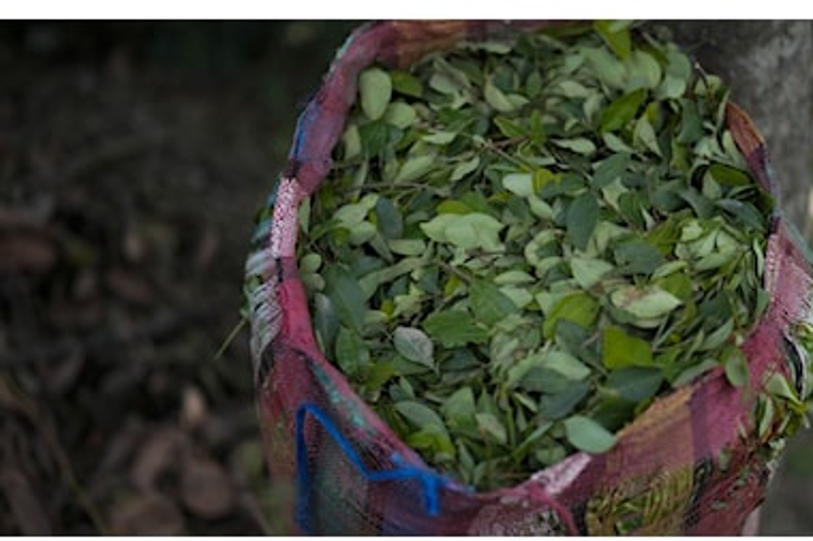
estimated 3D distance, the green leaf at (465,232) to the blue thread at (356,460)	0.18 m
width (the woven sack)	0.35 m
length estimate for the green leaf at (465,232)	0.05 m
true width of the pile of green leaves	0.32 m
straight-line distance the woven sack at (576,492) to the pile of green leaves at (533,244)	0.19 m
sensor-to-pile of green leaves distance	1.36 m
